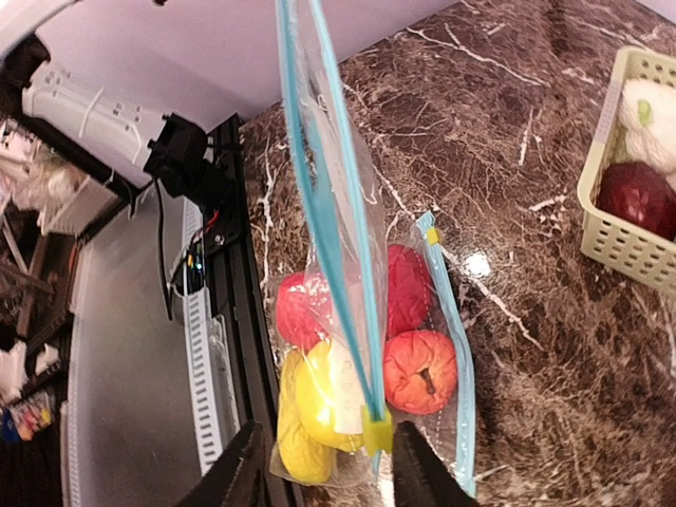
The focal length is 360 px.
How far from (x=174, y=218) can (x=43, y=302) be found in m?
3.27

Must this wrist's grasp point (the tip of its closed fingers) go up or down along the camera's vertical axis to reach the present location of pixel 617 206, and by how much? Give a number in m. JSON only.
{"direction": "up", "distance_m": 0.087}

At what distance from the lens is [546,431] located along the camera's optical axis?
220 mm

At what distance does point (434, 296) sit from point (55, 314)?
332.3 cm

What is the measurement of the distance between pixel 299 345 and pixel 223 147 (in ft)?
1.37

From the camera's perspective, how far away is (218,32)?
51.1 centimetres

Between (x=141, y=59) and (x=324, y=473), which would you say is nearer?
(x=324, y=473)

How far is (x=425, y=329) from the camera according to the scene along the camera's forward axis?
26.6cm

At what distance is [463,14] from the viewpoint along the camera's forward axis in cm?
48.0

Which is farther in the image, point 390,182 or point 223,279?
point 223,279

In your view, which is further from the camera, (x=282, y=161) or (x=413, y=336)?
(x=282, y=161)

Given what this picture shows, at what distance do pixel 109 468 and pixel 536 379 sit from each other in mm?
571

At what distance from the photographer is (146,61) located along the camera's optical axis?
51.5 cm

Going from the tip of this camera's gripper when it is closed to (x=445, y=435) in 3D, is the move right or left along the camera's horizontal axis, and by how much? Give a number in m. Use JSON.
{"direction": "right", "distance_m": 0.083}

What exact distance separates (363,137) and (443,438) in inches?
14.18

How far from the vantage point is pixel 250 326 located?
40.2 centimetres

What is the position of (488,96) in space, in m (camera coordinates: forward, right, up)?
(0.384, 0.196, 0.192)

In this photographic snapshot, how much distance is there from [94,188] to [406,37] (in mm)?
718

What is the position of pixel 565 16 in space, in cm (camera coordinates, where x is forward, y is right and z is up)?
(37.7, 35.4, 35.4)

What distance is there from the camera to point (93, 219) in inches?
30.92

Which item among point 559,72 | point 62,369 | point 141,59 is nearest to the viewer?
point 559,72

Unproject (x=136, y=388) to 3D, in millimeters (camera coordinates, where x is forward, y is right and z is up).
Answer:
(454, -279, -195)

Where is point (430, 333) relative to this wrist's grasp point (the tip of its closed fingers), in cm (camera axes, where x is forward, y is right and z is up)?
(15.6, 7.3, -0.5)

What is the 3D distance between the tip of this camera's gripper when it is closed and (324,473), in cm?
20.8

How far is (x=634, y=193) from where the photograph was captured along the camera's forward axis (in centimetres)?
19.4

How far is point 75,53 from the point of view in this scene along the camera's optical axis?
45.2 centimetres

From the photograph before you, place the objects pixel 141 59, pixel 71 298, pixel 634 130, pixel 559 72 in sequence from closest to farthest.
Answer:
1. pixel 634 130
2. pixel 559 72
3. pixel 141 59
4. pixel 71 298
